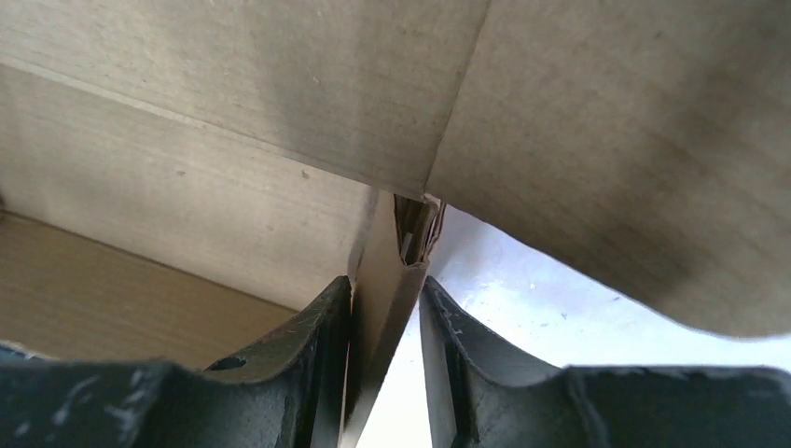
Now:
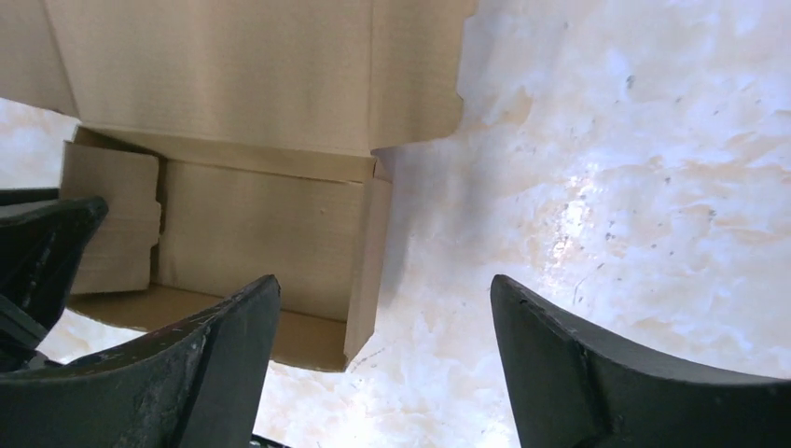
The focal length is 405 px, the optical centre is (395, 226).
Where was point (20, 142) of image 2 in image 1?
out of view
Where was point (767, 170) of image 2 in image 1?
out of view
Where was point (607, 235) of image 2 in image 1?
out of view
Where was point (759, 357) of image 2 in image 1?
out of view
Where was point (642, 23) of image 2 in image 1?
out of view
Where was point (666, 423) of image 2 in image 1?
on the gripper
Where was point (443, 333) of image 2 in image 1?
hidden
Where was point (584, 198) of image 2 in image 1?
out of view
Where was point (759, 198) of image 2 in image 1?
out of view
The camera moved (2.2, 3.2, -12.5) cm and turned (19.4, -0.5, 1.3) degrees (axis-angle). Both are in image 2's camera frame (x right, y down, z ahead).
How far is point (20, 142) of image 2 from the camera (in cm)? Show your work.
Same point in image 1: out of view, so can't triangulate
Depth by eye ≈ 29.3 cm
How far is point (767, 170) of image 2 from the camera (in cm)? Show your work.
Same point in image 1: out of view, so can't triangulate
Depth by eye ≈ 20.5 cm
